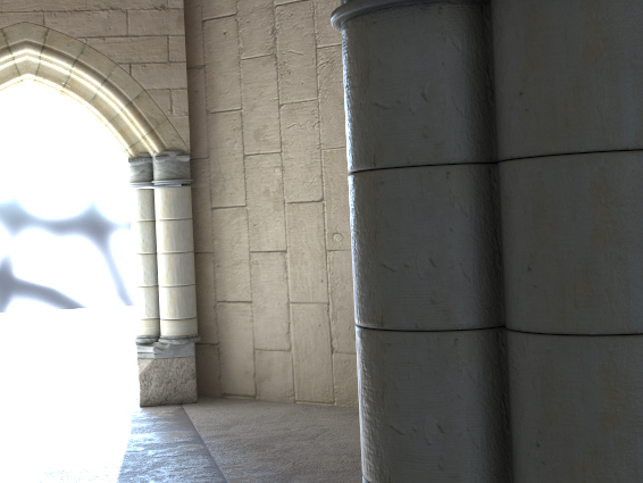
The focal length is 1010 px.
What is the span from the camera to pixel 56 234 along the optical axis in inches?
338

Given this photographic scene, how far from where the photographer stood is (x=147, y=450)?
554cm

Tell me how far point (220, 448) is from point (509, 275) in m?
4.36

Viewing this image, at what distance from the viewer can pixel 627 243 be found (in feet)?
4.29

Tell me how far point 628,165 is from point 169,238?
5815mm

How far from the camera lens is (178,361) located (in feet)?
22.8

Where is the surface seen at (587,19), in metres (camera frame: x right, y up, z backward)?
(0.34, 0.28, -1.31)

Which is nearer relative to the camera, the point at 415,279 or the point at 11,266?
the point at 415,279

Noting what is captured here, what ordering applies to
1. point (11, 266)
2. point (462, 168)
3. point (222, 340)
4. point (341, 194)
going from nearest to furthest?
1. point (462, 168)
2. point (341, 194)
3. point (222, 340)
4. point (11, 266)

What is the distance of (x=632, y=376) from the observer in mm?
1310

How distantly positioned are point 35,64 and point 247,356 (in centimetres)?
253

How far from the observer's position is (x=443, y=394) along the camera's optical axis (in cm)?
143

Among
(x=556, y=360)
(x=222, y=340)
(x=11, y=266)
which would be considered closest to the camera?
(x=556, y=360)

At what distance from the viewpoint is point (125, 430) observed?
6120mm

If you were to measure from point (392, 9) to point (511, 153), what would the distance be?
0.88 feet

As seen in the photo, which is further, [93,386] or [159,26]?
[93,386]

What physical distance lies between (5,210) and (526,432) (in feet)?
25.3

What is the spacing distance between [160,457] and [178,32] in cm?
308

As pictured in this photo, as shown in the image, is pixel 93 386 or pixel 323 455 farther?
pixel 93 386

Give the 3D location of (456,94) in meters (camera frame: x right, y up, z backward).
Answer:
(0.19, 0.20, -1.42)

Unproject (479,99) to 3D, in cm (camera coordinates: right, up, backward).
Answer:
(22, 20, -144)

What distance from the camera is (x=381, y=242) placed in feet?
4.80

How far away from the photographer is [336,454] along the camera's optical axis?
17.5ft
